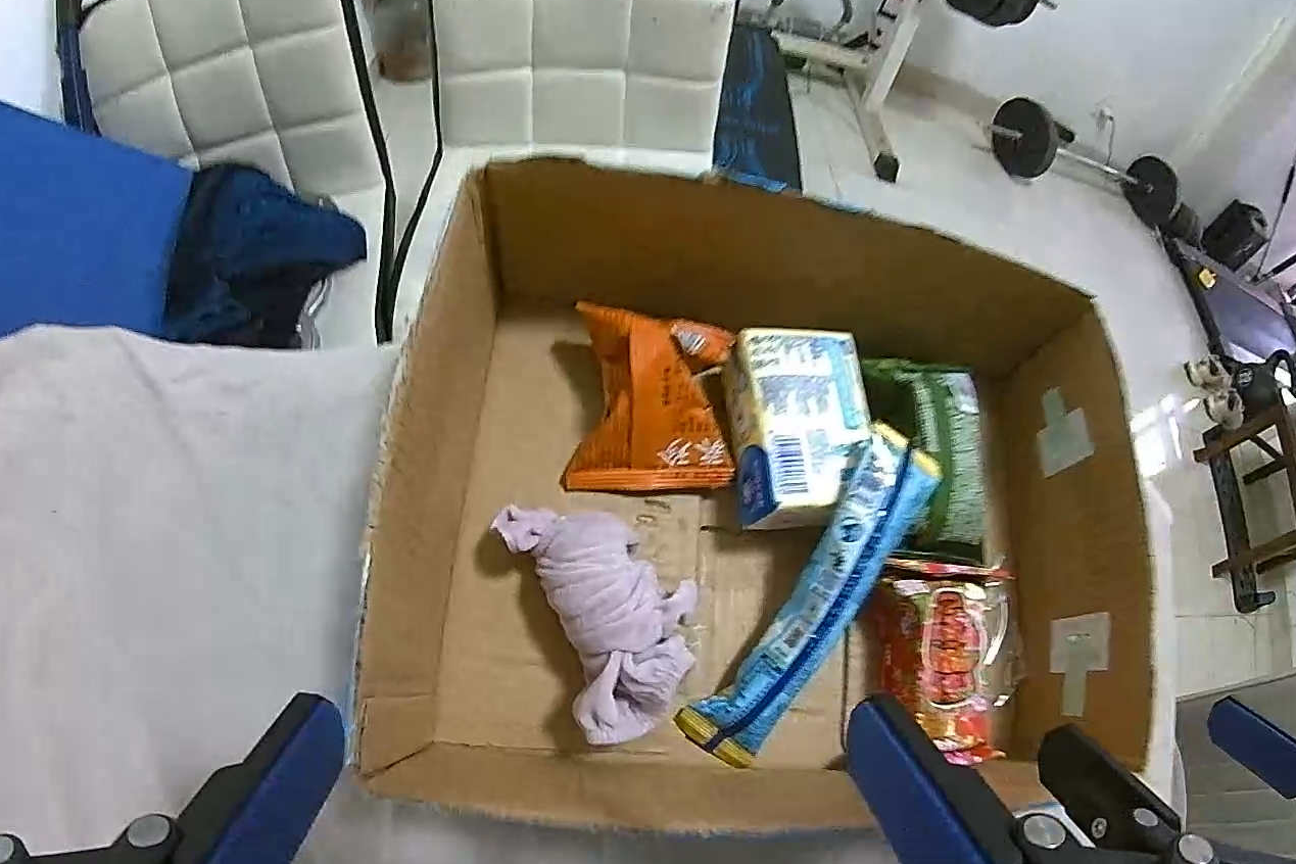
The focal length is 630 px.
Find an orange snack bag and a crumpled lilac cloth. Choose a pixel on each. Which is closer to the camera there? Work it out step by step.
Orange snack bag: pixel (650, 415), depth: about 27.9 cm
Crumpled lilac cloth: pixel (609, 619), depth: about 23.9 cm
Depths: 23.9 < 27.9
Answer: crumpled lilac cloth
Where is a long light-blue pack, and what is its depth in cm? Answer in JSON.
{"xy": [833, 588], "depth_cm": 25.3}
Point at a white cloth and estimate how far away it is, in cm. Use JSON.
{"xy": [78, 537], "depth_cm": 27.3}
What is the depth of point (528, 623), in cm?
27.9
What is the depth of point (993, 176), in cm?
146.6
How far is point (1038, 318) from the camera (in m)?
0.271
